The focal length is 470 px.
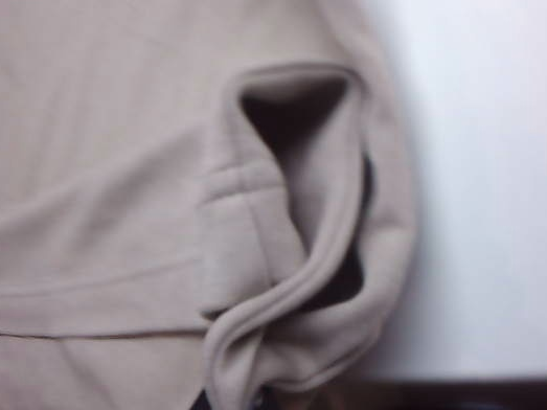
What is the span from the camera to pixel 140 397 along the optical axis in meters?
0.169

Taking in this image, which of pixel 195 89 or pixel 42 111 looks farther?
pixel 42 111

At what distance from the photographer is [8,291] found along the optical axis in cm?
25.6

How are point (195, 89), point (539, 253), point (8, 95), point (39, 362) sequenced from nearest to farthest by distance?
point (539, 253) → point (195, 89) → point (39, 362) → point (8, 95)

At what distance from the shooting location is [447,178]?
0.104 metres

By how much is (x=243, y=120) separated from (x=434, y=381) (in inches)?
2.95

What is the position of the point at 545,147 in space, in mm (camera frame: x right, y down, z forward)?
(52, -11, 91)

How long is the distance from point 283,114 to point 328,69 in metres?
0.017

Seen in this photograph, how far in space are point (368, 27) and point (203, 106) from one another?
66 mm

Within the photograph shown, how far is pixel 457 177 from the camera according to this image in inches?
4.03

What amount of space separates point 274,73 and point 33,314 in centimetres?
18.3

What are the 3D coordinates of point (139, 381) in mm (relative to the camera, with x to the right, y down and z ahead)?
(-47, 61, 169)

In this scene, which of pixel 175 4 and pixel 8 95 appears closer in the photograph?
pixel 175 4

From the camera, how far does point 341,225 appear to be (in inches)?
3.97

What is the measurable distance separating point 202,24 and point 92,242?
0.313 ft

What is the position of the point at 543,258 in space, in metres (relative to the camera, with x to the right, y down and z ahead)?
(0.052, 0.010, 0.091)

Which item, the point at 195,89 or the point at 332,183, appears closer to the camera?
the point at 332,183

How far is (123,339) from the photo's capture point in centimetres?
17.7

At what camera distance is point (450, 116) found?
10.4 centimetres

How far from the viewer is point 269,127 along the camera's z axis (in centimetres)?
12.4

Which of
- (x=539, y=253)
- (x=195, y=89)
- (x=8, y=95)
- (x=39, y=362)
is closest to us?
(x=539, y=253)

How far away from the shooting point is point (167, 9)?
175mm

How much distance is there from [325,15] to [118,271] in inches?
4.69
